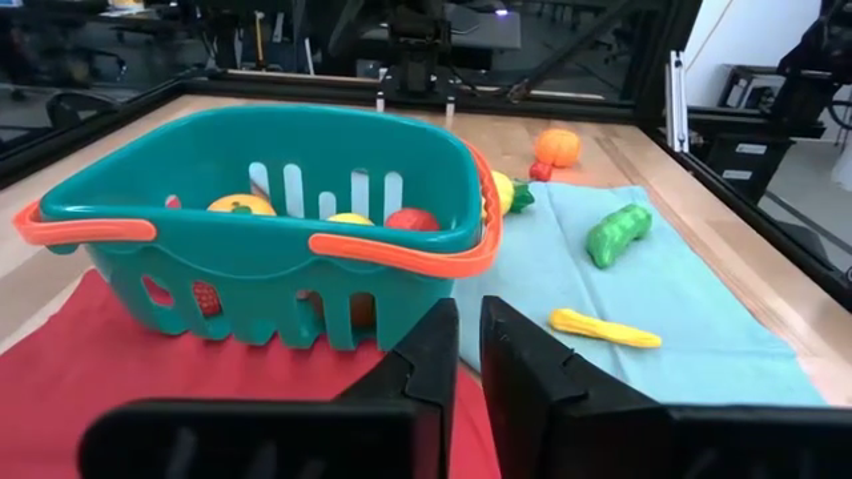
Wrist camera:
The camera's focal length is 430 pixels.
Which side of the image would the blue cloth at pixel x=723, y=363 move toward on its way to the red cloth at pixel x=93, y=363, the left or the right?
left

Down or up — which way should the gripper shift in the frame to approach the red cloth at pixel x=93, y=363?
down

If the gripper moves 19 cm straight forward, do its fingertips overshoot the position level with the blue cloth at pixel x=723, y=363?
yes

